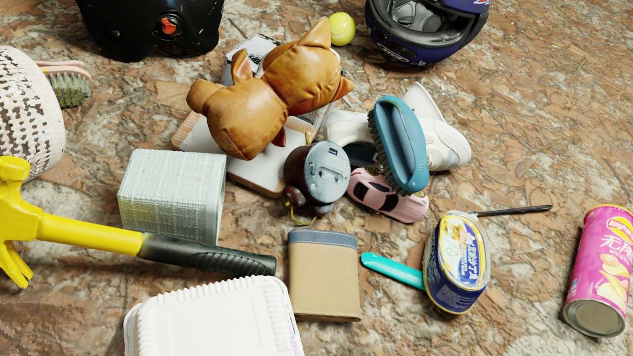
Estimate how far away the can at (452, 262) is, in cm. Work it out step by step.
Opposite edges: (456, 210), (455, 314)
Physical span across the view ≈ 13.6 cm
Apparent span = √((456 - 455)² + (314 - 210)²) = 104 px
Focal length ≈ 450 px
Distance from the camera = focal length × physical span / apparent span = 450 × 13.6 / 104 = 58.8 cm
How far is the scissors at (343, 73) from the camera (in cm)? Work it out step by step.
Opposite edges: (332, 48), (332, 107)
Physical span across the view ≈ 9.3 cm
Apparent span = 107 - 48 = 59 px
Distance from the camera = focal length × physical span / apparent span = 450 × 9.3 / 59 = 70.9 cm
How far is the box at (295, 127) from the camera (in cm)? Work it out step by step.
Opposite edges: (263, 34), (192, 152)
Physical span across the view ≈ 21.0 cm
Apparent span = √((263 - 192)² + (152 - 34)²) = 138 px
Distance from the camera = focal length × physical span / apparent span = 450 × 21.0 / 138 = 68.5 cm
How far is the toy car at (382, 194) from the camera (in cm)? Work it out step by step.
Opposite edges: (350, 175), (426, 213)
Physical span across the view ≈ 12.1 cm
Apparent span = √((426 - 350)² + (213 - 175)²) = 85 px
Distance from the camera = focal length × physical span / apparent span = 450 × 12.1 / 85 = 64.1 cm
